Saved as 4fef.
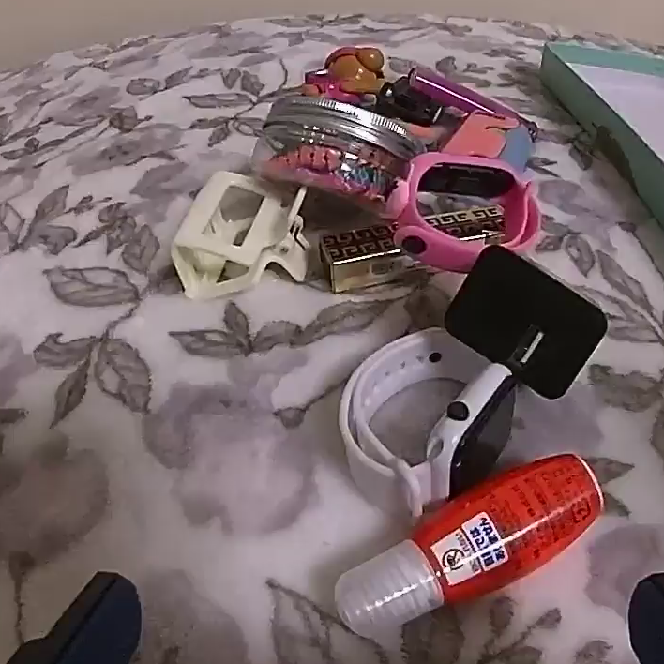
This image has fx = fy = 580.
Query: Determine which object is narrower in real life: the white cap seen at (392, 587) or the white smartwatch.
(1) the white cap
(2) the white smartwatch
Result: 1
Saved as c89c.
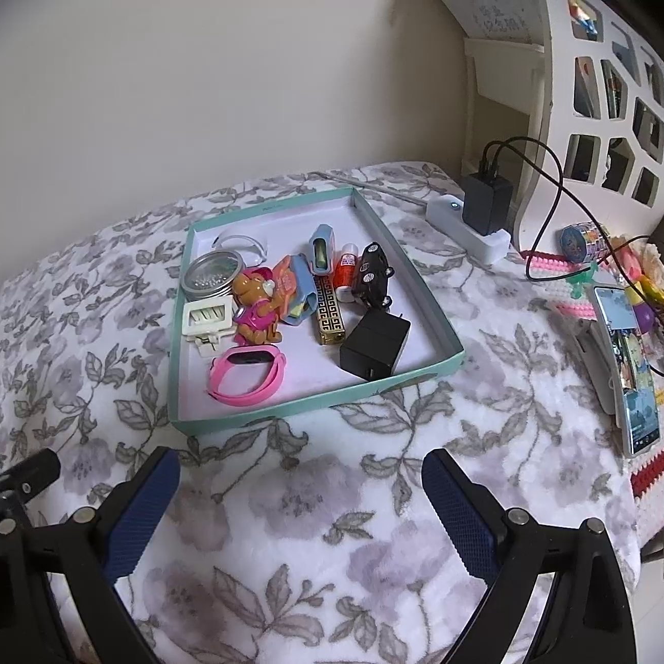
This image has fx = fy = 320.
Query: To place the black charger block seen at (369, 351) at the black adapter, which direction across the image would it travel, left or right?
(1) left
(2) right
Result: 2
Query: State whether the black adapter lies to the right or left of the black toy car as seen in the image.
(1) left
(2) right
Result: 2
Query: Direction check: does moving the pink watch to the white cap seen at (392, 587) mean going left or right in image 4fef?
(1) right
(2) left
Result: 2
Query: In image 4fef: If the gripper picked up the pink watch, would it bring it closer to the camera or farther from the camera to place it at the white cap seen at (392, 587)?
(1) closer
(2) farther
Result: 1
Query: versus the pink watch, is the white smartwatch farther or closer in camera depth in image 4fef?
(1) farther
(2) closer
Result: 2
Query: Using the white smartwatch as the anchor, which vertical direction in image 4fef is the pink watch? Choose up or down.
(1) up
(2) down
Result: 1
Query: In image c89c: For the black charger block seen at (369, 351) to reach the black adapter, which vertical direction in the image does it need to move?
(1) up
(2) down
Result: 1
